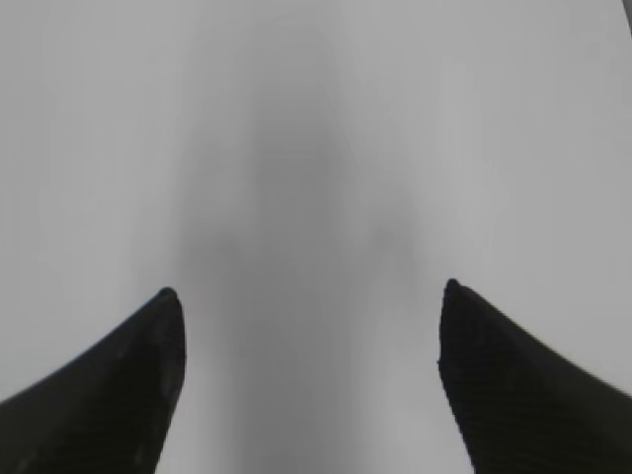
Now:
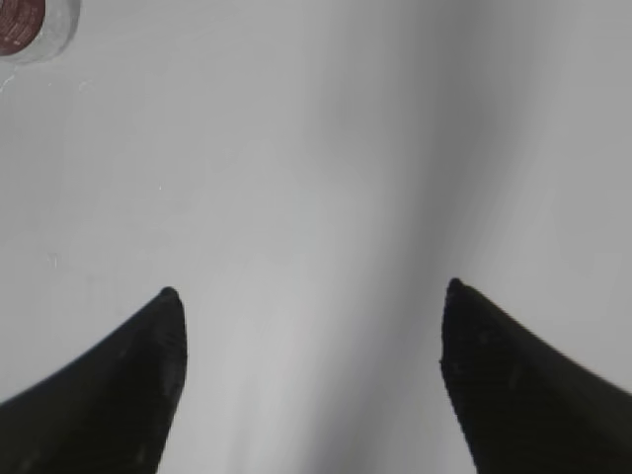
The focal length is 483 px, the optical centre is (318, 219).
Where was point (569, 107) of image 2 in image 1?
hidden
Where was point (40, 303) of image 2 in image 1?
out of view
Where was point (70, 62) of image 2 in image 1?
out of view
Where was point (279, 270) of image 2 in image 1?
out of view
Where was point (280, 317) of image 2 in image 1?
out of view
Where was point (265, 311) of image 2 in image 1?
out of view
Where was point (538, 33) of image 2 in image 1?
[375, 238]
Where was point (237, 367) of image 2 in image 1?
out of view
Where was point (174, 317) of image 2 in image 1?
on the gripper
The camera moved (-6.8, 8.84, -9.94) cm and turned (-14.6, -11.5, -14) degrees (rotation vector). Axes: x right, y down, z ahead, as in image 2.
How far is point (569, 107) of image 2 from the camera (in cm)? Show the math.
Match in image 1: hidden, so can't triangulate
Depth by eye: about 33.5 cm
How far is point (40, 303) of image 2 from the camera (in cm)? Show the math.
Match in image 1: out of view, so can't triangulate
Depth by eye: about 36.2 cm
